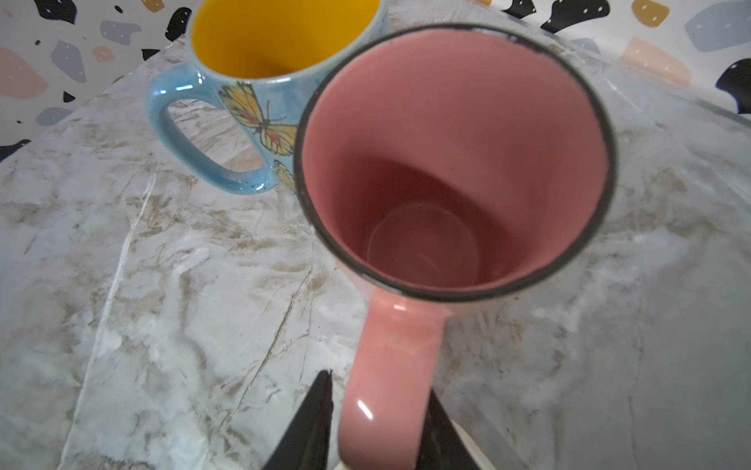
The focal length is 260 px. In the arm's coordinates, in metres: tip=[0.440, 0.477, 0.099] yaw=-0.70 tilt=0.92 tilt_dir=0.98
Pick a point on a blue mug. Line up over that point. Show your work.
Blue mug: pixel (251, 81)
Where the gripper would land: (366, 383)
Error right in the image ≈ -0.034 m
Error up in the image ≈ 0.092 m
Image right, in the arm's axes = (cos(yaw), sin(yaw)) = (cos(-0.70), sin(-0.70)) = (0.765, -0.644)
Image up, in the arm's axes = (-sin(yaw), cos(yaw)) = (0.644, 0.765)
Move = error right × image right + error up × image up = -0.034 × (0.765, -0.644) + 0.092 × (0.644, 0.765) = (0.033, 0.092) m
Goal = tip + move = (0.440, 0.477) + (0.033, 0.092) = (0.473, 0.569) m
Distance to move = √(0.033² + 0.092²) = 0.098 m
Lined up before moving (within 0.02 m)? 0.098 ≥ 0.02, so no
